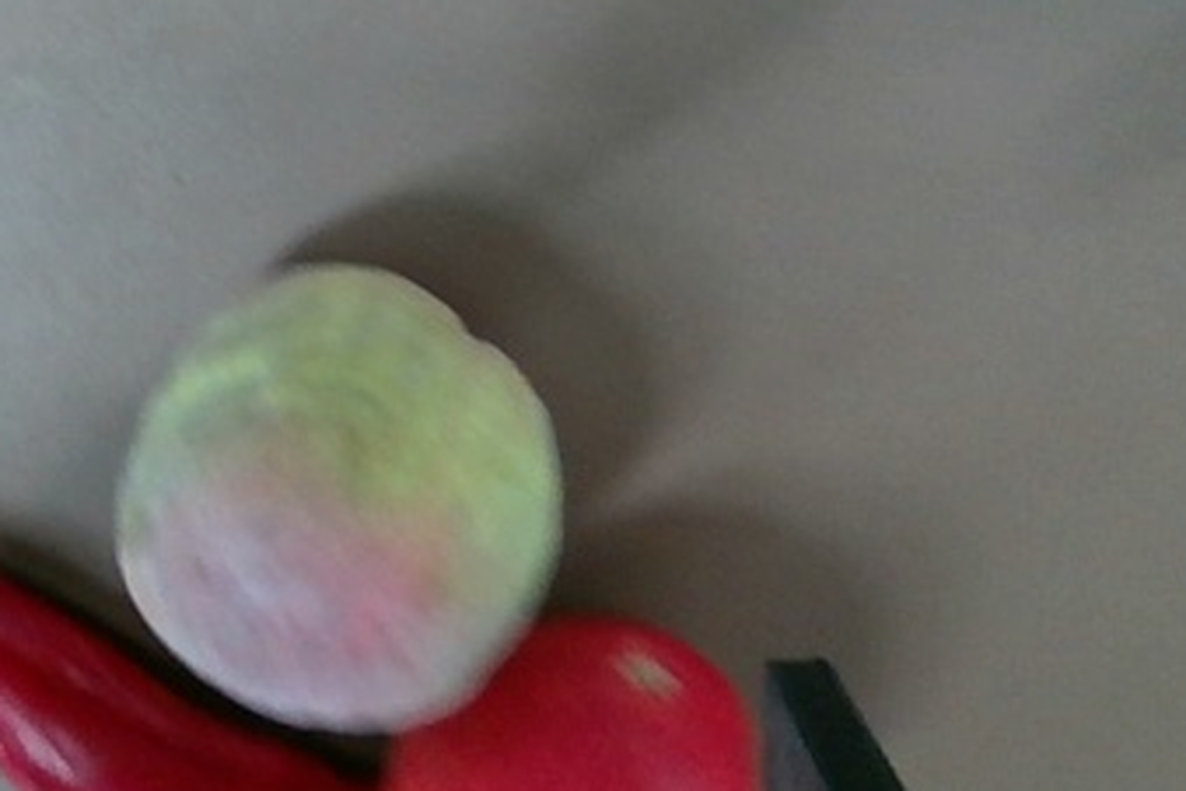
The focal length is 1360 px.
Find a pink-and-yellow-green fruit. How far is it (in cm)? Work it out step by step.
Position in the image: (344, 491)
Endpoints: (173, 369), (510, 642)
Size in pixels = √((510 - 173)² + (642 - 369)²) = 434 px
Actual size ≈ 7.4 cm
Depth = focal length · actual size / size in pixels = 1360 · 7.4 / 434 = 23.2 cm
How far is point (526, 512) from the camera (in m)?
0.230
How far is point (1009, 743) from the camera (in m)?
0.280
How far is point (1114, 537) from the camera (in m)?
0.262
